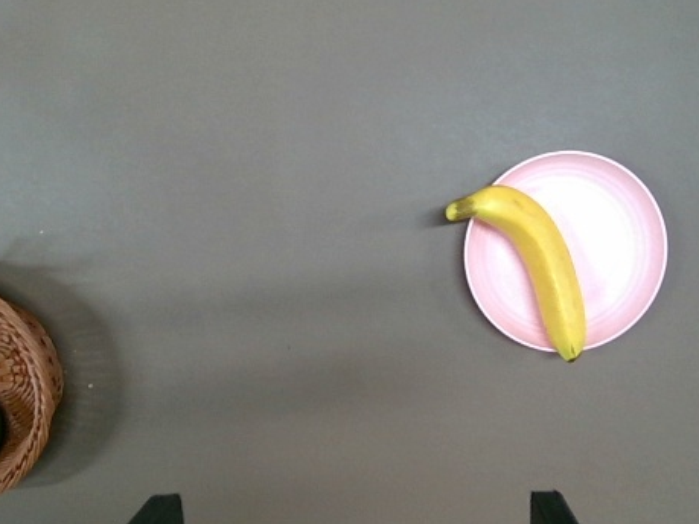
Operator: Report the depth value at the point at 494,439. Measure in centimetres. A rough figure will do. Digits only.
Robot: 61
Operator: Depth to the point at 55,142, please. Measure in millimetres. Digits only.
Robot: 634
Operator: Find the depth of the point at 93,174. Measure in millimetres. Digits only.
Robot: 632
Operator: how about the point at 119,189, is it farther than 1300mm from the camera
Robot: No.
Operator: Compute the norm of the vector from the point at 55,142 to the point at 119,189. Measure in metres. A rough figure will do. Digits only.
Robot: 0.08
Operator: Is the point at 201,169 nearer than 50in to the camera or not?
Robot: Yes.
